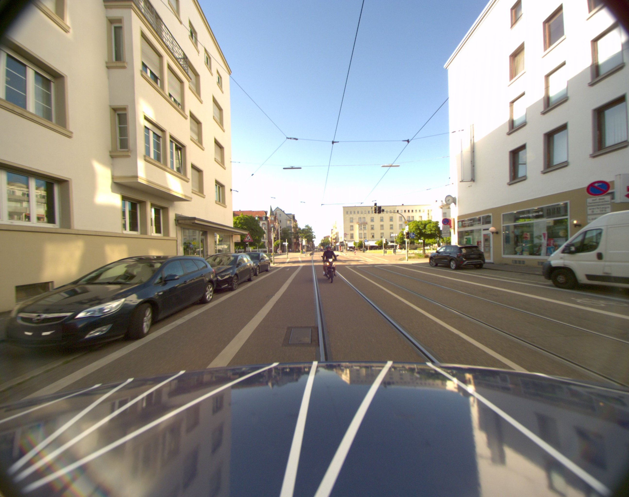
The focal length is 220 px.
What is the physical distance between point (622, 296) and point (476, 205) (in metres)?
12.0

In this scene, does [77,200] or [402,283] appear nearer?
[77,200]

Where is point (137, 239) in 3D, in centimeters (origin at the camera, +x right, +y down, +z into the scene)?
(-749, -47, 931)

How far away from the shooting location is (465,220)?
1953 cm

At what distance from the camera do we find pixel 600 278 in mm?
6444

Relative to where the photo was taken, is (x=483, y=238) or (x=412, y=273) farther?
(x=483, y=238)

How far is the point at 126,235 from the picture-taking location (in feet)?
30.3

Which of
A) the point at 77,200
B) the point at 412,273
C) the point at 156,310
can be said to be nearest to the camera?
the point at 156,310

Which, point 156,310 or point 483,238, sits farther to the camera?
point 483,238

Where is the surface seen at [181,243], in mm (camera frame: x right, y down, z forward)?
(-7483, -395, 12295)

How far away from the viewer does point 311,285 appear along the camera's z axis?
9.99 m

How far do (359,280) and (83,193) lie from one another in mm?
11034

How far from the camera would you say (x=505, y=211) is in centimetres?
1444

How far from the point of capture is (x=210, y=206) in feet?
51.9

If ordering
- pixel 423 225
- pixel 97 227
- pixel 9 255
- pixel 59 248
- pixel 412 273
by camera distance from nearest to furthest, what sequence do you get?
1. pixel 9 255
2. pixel 59 248
3. pixel 97 227
4. pixel 412 273
5. pixel 423 225

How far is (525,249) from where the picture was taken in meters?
13.6

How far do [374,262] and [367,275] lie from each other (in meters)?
9.91

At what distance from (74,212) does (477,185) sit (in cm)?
2259

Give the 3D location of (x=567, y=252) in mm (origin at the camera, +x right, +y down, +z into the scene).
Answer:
(8225, 35, 7222)

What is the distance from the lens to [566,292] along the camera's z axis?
288 inches

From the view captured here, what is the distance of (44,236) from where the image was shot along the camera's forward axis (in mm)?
6112

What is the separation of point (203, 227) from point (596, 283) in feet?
53.9

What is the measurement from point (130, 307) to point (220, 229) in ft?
39.3
